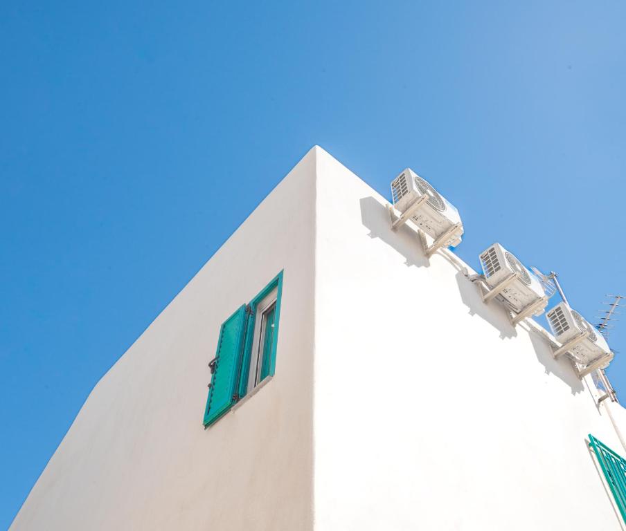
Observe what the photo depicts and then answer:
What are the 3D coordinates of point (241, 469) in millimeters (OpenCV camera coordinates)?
(-433, 1231, 3154)

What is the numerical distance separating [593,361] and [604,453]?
4.40ft

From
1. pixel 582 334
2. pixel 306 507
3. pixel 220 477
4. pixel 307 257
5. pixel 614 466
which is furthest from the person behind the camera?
pixel 582 334

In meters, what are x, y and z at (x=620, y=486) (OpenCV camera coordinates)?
(2.89, 2.08, 4.91)

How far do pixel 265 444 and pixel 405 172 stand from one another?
3.36m

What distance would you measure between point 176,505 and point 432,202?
3.57 meters

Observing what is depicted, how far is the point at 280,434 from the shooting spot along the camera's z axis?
3.00 meters

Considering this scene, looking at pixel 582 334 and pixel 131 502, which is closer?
pixel 131 502

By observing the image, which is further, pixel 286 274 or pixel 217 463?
pixel 286 274

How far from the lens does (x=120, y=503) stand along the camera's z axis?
4531 mm

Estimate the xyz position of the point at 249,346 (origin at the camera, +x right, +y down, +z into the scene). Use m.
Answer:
(-0.50, 0.65, 4.15)

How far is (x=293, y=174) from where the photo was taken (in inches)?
211

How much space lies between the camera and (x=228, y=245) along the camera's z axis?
6.12 metres

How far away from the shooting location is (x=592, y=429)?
17.7ft

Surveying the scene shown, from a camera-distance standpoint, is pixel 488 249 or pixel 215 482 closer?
pixel 215 482

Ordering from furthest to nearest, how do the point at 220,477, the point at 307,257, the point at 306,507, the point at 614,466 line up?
1. the point at 614,466
2. the point at 307,257
3. the point at 220,477
4. the point at 306,507

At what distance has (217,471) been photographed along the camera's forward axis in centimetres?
340

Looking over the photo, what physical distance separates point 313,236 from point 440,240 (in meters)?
1.69

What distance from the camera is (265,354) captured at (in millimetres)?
4008

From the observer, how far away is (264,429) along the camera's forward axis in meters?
3.19

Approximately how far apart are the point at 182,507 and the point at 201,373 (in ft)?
4.65

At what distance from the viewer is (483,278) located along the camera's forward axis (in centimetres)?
574

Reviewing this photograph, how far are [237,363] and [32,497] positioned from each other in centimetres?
555
